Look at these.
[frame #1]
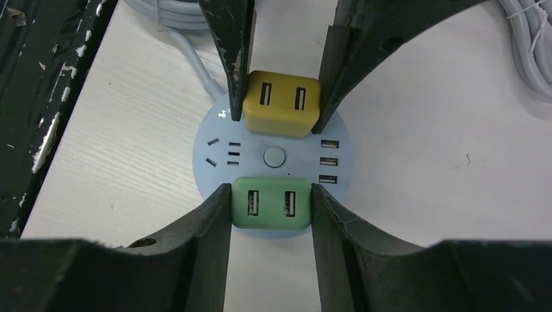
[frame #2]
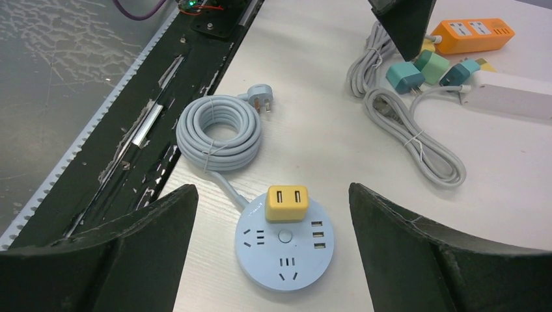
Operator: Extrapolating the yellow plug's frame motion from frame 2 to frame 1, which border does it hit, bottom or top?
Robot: top
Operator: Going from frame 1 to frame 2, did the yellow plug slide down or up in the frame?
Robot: down
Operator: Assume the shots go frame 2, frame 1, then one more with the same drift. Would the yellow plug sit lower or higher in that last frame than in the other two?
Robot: higher
